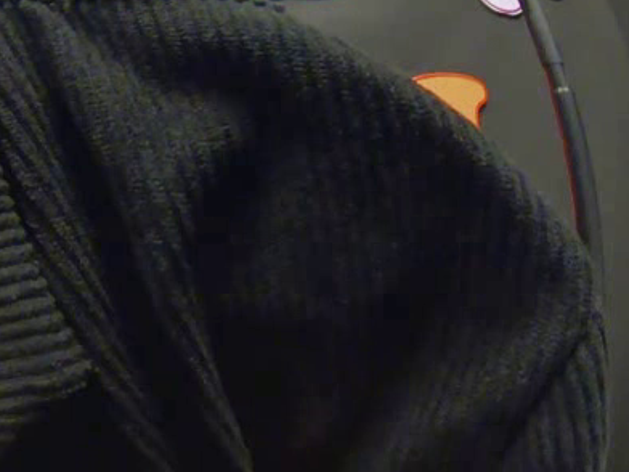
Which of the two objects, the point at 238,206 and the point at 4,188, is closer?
the point at 4,188

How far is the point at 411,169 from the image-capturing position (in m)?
0.11

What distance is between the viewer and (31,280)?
0.241 ft

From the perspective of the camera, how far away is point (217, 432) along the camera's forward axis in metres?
0.10

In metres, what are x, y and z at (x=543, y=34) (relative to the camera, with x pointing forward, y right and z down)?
(0.335, 0.185, -0.172)

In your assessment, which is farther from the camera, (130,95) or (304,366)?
(304,366)

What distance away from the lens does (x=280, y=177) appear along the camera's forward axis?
0.353 feet

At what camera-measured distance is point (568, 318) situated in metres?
0.12

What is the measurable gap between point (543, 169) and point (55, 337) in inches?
39.53

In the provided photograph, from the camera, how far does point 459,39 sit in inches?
34.18

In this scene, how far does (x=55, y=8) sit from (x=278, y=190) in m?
0.07

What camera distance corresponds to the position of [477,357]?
125 millimetres

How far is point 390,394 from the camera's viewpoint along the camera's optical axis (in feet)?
0.42

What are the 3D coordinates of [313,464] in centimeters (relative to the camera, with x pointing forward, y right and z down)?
(13.1, 0.3, 7.2)

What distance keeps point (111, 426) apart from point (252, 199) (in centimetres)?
5.9

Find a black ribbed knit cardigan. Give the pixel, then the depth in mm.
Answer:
[275, 288], 112 mm

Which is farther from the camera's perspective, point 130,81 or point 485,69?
point 485,69

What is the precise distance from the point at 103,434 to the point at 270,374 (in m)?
0.05
